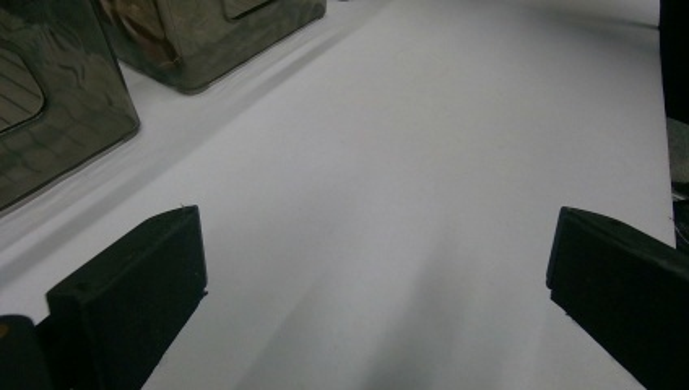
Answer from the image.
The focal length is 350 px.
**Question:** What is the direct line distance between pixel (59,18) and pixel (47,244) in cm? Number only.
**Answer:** 8.7

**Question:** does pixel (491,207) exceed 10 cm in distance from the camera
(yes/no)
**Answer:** Yes

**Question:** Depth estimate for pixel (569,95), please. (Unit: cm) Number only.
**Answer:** 25.5

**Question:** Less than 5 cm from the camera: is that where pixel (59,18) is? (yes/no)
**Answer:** No

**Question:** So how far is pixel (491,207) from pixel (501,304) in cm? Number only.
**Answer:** 5.2

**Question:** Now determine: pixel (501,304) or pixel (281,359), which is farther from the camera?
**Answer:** pixel (501,304)

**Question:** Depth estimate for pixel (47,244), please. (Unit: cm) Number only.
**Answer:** 14.0

